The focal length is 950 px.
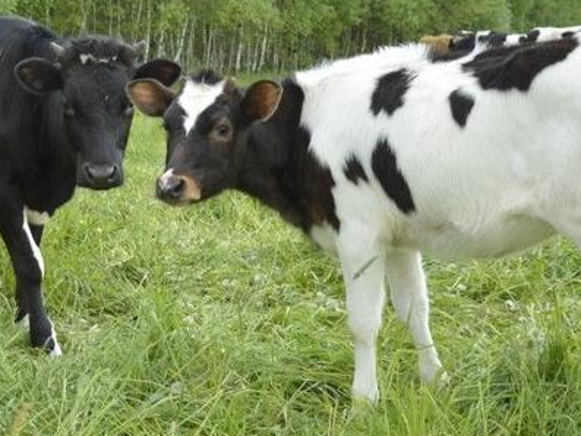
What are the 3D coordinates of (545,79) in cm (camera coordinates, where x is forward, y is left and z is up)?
(437, -109, 61)

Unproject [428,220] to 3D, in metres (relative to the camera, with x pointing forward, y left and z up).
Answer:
(4.77, -0.64, 0.00)

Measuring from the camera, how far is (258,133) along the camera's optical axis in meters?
5.25

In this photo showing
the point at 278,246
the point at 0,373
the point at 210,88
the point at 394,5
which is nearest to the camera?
the point at 0,373

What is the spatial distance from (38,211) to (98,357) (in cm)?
146

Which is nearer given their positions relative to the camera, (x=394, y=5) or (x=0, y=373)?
(x=0, y=373)

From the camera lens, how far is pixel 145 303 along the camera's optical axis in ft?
18.0

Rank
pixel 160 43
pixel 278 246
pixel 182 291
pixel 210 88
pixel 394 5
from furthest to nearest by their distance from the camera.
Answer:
1. pixel 394 5
2. pixel 160 43
3. pixel 278 246
4. pixel 182 291
5. pixel 210 88

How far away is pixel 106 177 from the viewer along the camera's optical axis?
5110mm

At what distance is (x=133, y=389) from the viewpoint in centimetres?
460

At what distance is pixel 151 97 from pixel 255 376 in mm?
1615

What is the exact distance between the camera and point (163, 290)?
238 inches

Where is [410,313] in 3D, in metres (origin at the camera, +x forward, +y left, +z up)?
(5.21, -0.60, -0.49)

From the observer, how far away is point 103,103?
5.32 metres

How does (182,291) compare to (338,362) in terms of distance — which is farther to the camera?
(182,291)

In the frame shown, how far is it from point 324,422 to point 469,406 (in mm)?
720

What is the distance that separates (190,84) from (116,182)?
28.5 inches

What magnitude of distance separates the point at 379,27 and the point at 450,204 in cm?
4888

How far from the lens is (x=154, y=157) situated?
47.6ft

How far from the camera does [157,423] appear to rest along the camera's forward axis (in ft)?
13.9

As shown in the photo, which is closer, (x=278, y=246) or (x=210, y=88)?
(x=210, y=88)

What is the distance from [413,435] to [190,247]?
4317mm

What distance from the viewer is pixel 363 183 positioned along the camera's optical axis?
4.86 metres
